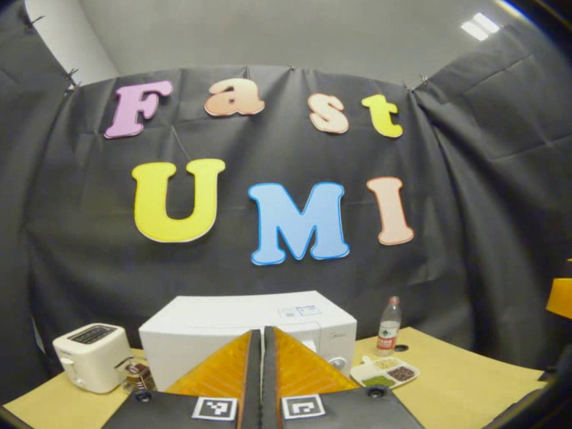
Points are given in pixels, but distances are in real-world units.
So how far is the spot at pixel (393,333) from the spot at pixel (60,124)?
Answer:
1.607 meters
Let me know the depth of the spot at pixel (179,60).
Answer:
1.893 meters
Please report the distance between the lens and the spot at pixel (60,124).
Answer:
0.679 meters
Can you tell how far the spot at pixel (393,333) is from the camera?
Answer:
0.604 meters
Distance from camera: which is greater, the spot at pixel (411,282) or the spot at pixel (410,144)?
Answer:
The spot at pixel (410,144)
